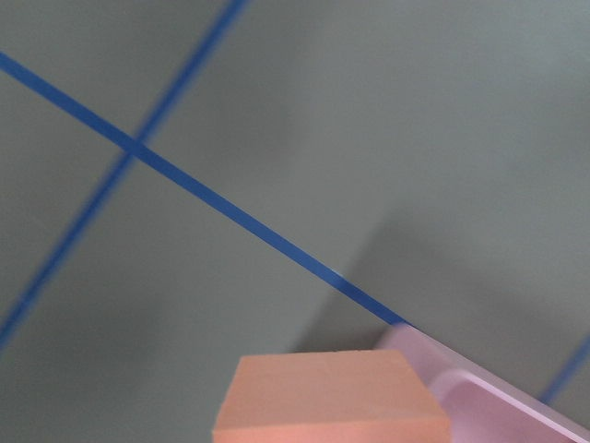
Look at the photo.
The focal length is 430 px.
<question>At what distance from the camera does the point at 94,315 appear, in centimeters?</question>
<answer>32.2</answer>
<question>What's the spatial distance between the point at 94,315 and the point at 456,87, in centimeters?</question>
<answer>32.0</answer>
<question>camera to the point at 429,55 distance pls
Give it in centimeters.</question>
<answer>31.3</answer>
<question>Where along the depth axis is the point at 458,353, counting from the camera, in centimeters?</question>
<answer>35.6</answer>
